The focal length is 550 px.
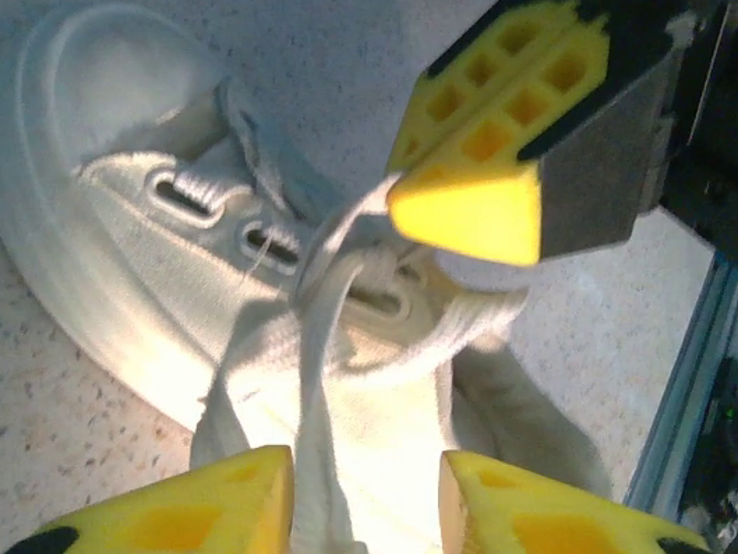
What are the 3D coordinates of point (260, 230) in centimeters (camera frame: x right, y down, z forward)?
(-3.4, -1.4, 16.9)

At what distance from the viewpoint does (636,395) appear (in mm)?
397

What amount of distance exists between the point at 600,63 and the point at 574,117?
0.015m

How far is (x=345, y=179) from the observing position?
27.8 centimetres

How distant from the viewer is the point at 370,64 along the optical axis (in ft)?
1.057

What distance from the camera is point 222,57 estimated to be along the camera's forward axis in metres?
0.253

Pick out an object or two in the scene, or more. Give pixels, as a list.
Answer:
- lace strand (318, 420)

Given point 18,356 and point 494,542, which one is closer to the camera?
point 494,542

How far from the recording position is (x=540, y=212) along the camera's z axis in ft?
0.425

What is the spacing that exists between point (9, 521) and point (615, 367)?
0.368 m

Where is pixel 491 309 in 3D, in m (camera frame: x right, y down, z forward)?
(0.035, 0.009, 0.157)

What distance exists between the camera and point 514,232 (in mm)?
133

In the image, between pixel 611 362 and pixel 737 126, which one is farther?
pixel 611 362

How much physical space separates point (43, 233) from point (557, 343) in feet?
0.972

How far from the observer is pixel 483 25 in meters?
0.144

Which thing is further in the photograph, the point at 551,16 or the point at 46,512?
the point at 46,512

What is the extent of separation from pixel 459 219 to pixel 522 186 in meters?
0.019

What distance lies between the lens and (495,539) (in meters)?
0.062
